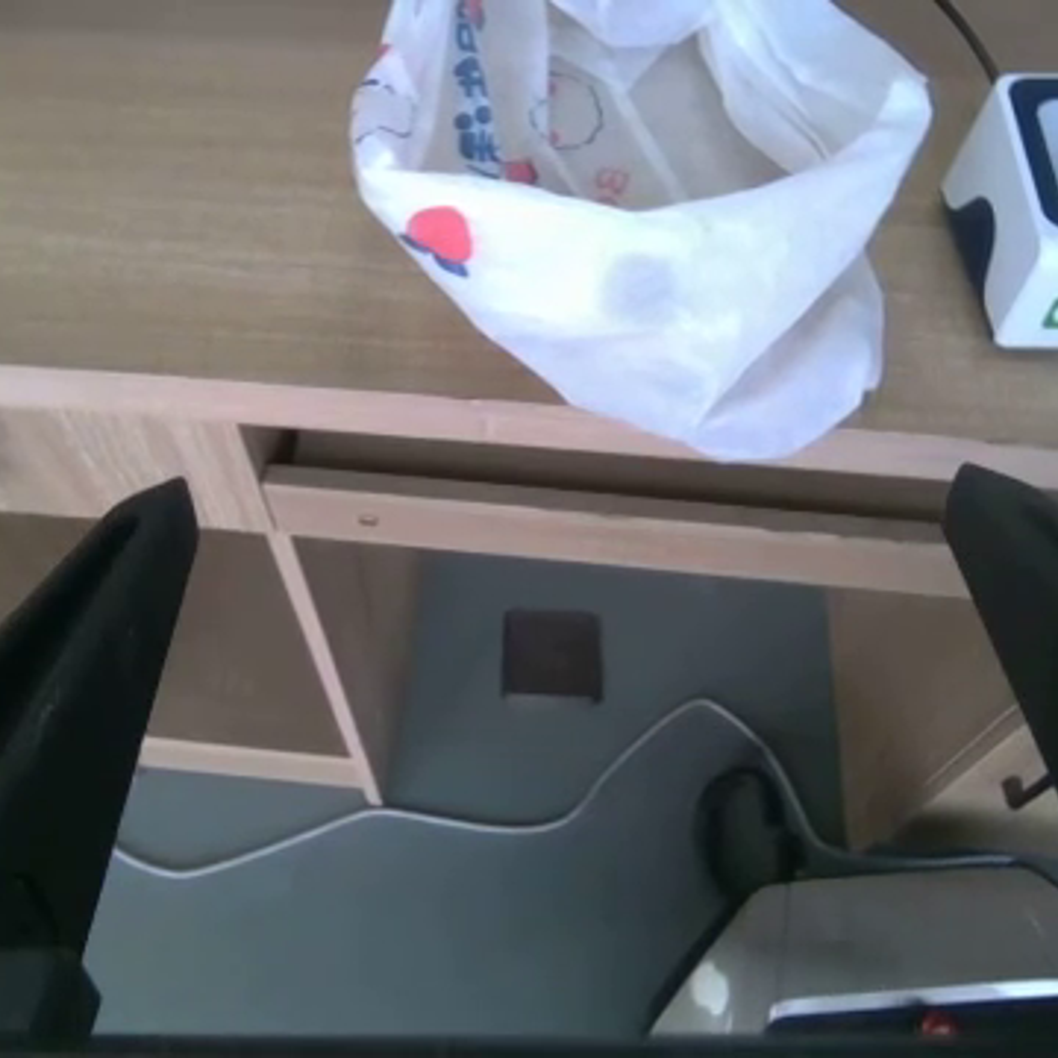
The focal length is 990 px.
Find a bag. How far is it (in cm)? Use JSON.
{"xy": [639, 177], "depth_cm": 51.2}
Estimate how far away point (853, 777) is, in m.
1.03
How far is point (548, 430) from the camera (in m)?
0.44
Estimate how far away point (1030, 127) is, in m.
0.43
